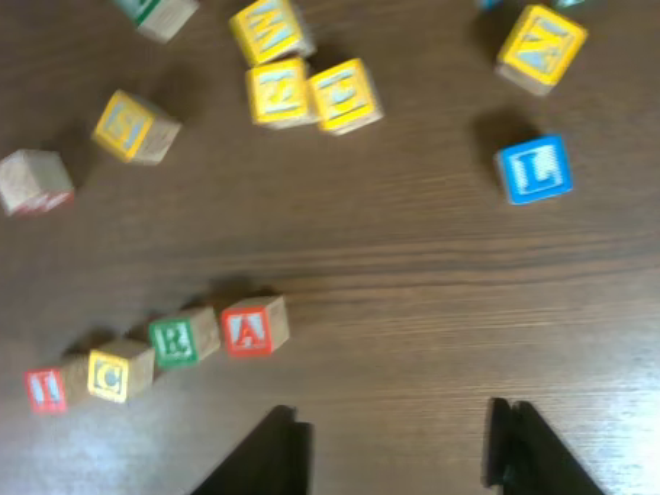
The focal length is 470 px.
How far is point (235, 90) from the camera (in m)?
0.305
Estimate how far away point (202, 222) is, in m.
0.322
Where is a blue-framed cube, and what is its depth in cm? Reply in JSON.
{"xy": [535, 173], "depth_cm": 24.9}
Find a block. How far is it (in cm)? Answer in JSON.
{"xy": [547, 37], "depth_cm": 23.7}
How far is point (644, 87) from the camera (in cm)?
26.2
